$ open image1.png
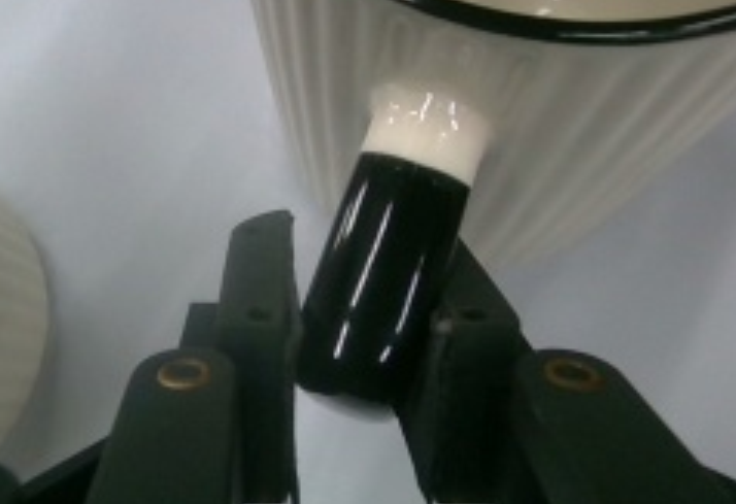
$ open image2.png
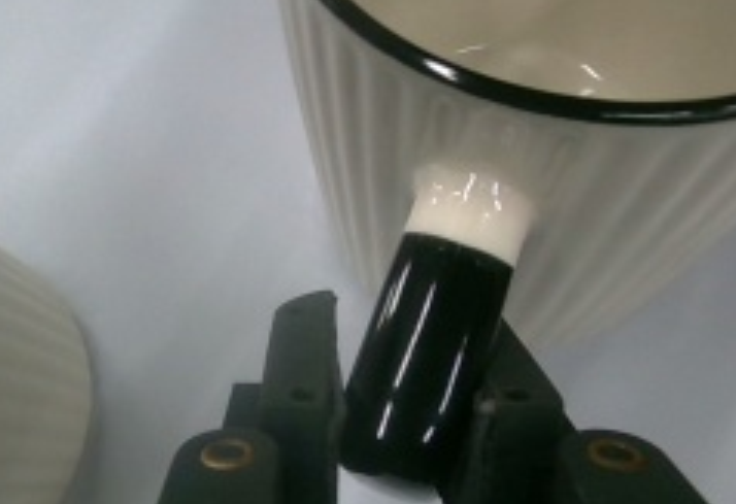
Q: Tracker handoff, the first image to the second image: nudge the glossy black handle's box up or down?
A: Down.
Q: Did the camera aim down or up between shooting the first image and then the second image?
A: Up.
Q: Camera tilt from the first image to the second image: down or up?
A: Up.
